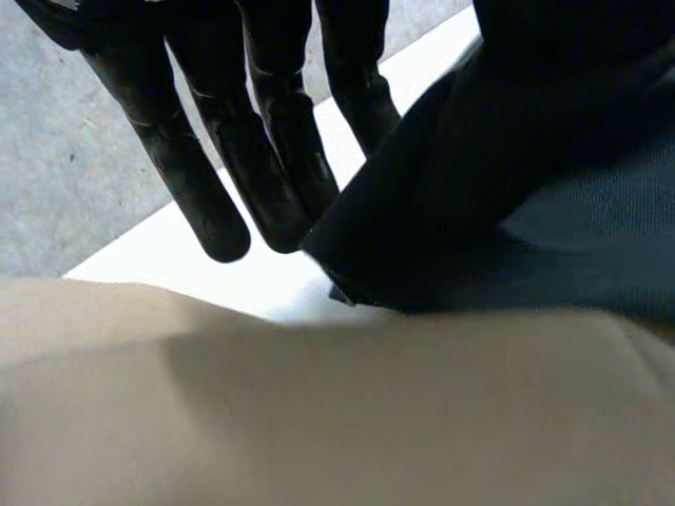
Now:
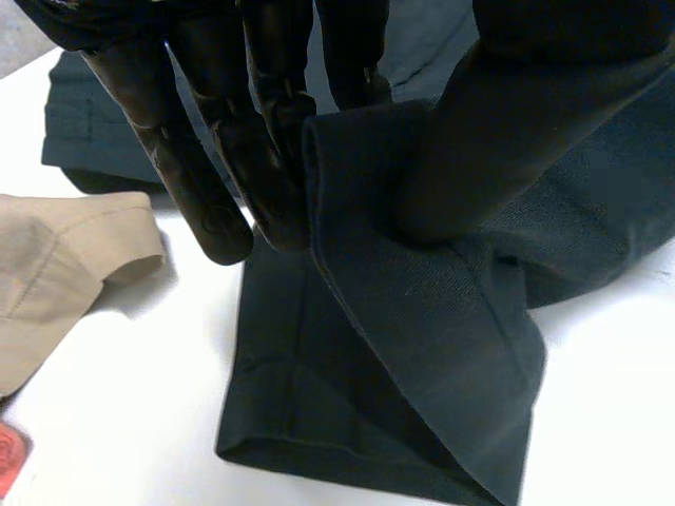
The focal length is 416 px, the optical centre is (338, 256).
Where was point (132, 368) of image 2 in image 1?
out of view
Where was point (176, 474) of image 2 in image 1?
out of view
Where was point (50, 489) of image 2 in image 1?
out of view
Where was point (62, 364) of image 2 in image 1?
out of view
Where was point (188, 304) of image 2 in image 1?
out of view
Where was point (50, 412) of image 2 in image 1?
out of view
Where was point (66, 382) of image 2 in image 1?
out of view
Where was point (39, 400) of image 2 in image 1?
out of view
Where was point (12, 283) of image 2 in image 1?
out of view
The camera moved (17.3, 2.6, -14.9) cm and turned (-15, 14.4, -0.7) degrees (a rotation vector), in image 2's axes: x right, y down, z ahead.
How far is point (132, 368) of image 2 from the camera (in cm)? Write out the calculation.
Match in image 1: out of view, so can't triangulate
Estimated depth ≈ 21.9 cm
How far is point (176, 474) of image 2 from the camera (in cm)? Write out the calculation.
Match in image 1: out of view, so can't triangulate
Estimated depth ≈ 18.3 cm
